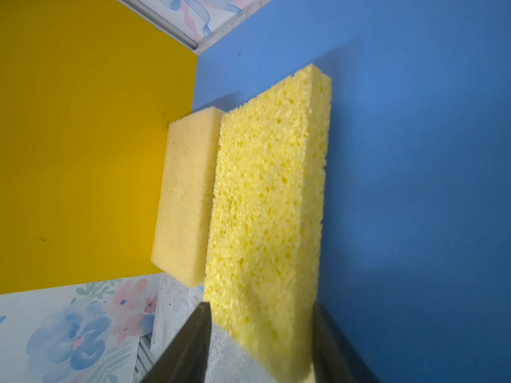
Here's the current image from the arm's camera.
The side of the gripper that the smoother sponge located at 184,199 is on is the left.
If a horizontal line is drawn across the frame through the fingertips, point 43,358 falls below it.
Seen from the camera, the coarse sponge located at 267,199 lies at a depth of 10.4 cm.
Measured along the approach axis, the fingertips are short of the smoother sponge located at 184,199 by 7.9 cm.
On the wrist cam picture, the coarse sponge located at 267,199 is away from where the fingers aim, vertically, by 3.8 cm up.
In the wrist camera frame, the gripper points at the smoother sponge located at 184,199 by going up.
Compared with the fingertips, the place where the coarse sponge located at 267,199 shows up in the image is higher.
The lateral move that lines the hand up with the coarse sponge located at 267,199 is 0.5 cm to the right.
